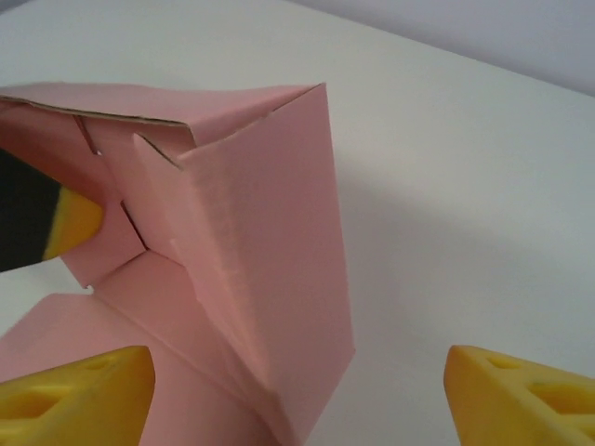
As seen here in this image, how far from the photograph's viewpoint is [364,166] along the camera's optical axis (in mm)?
345

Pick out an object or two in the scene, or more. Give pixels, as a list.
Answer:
- raised pink panel [270,252]

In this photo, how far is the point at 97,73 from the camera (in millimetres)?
429

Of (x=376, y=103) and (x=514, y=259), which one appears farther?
(x=376, y=103)

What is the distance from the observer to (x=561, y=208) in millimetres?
319

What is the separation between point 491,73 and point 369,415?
16.05 inches

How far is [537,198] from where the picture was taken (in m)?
0.325

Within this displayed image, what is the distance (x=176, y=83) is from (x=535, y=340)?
16.86 inches

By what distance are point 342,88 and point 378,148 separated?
0.100m

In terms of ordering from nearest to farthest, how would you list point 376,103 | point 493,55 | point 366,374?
point 366,374 < point 376,103 < point 493,55

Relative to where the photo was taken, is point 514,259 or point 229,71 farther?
point 229,71

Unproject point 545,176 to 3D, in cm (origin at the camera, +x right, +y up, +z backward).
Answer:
(23.2, 4.4, -34.0)

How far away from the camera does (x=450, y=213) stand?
315mm

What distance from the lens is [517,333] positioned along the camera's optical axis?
0.256 metres

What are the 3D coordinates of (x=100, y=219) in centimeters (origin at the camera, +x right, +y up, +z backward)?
(-10.4, 0.2, -19.0)

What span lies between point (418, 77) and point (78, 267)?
399mm

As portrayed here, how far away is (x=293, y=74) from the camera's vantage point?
16.83 inches

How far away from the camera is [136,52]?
1.494 feet
